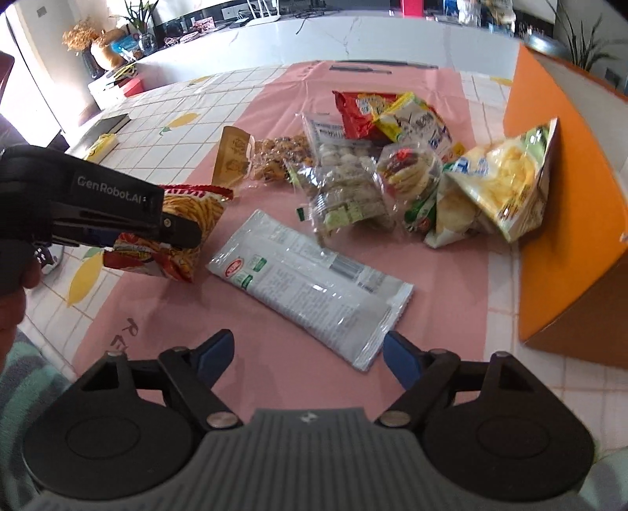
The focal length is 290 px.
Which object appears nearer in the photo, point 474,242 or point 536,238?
point 536,238

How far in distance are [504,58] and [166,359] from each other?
1.835 m

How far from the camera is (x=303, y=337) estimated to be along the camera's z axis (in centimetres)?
17.9

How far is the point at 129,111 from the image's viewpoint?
0.468 metres

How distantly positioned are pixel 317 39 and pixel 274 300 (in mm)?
1638

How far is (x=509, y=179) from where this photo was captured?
148 millimetres

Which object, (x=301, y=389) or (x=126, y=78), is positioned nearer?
(x=301, y=389)

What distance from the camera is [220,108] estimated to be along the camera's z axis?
37.3 cm

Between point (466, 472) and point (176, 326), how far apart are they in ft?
0.652

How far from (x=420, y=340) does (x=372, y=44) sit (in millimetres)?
1629

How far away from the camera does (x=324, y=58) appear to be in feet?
4.436

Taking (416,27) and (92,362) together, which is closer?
(92,362)

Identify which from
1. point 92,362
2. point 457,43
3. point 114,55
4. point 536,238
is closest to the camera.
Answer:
point 536,238

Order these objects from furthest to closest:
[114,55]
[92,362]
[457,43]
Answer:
[114,55], [457,43], [92,362]

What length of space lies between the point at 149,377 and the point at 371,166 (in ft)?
0.630

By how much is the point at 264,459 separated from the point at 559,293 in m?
0.160

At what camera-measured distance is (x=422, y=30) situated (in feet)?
3.527

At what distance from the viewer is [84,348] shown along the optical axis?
0.189 m

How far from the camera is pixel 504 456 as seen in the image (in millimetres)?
37

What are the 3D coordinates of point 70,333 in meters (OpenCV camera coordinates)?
(-0.221, 0.063, 0.199)

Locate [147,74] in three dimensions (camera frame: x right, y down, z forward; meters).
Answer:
(-1.156, -1.349, 1.536)

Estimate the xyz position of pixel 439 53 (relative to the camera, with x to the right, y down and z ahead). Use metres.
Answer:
(0.687, -1.120, 1.156)

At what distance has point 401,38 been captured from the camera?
3.766 ft
